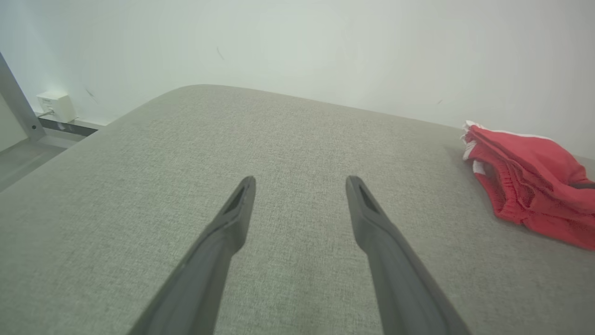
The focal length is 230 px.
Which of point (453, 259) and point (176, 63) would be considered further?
point (176, 63)

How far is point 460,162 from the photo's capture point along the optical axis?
0.30 m

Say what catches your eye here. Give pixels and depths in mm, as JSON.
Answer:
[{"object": "garment", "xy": [525, 176], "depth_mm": 215}]

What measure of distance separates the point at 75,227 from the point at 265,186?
0.16 metres

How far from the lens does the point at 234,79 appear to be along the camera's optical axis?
62.9 centimetres

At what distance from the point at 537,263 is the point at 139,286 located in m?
0.33

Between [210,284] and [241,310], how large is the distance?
0.10m

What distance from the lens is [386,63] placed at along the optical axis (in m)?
0.55

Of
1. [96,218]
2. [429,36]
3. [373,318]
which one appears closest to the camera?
[373,318]

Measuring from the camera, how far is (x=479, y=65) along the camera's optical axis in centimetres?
52.0

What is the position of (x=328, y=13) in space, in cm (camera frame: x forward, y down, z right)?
(50.9, -37.8, 6.8)

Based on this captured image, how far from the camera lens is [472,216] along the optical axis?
8.94 inches

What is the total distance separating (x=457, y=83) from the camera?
1.806ft

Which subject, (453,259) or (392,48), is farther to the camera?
(392,48)

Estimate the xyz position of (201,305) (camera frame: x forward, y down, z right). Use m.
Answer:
(0.060, 0.034, -0.026)

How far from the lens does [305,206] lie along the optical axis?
0.21 m

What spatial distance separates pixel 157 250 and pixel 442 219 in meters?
0.26

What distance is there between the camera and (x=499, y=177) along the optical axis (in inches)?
9.24
